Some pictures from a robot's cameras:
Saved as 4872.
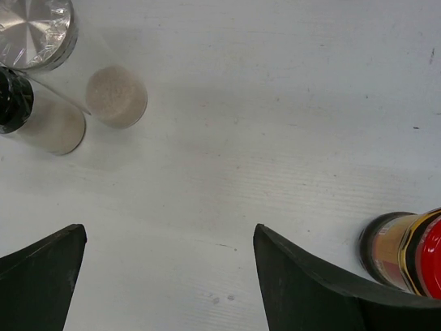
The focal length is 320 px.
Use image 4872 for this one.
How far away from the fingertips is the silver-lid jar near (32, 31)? 18.0 cm
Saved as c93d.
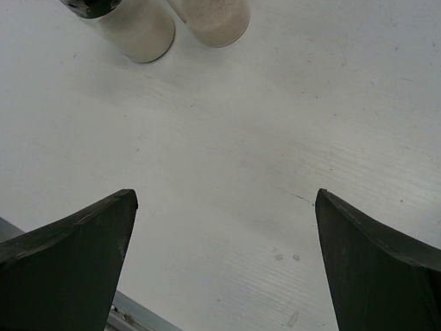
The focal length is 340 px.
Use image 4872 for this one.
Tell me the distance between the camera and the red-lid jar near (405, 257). 18.5 cm
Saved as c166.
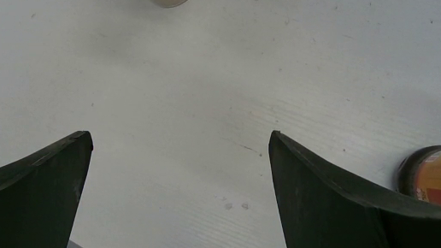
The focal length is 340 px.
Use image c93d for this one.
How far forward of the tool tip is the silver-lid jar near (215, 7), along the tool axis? 19.7 cm
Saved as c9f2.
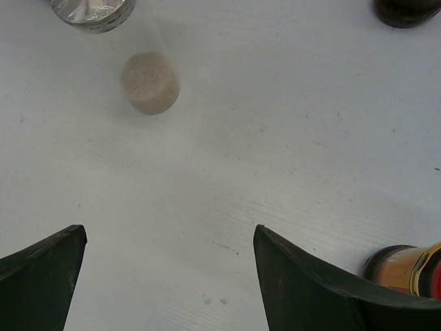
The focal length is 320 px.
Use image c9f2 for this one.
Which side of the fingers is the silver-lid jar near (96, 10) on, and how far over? 5.5 cm left
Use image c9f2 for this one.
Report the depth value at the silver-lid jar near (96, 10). 22.1 cm
